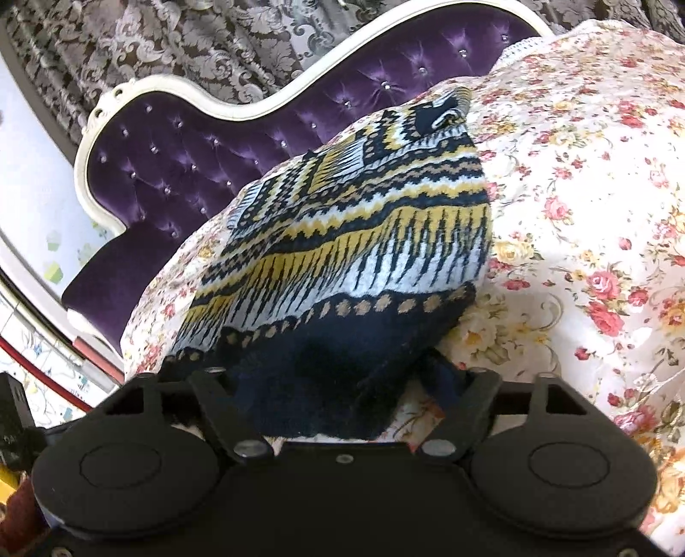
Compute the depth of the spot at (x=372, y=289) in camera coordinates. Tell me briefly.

Looks like 19.2 cm.

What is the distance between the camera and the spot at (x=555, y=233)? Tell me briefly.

18.0 cm, roughly.

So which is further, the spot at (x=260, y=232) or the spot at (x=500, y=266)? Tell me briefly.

The farther one is the spot at (x=260, y=232).

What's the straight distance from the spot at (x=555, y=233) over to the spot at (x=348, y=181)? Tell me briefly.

It's about 24.6 cm.

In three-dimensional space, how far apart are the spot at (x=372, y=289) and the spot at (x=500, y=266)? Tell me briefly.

roughly 8.2 cm

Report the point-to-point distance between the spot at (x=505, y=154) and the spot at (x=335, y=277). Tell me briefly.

Just about 18.4 cm.

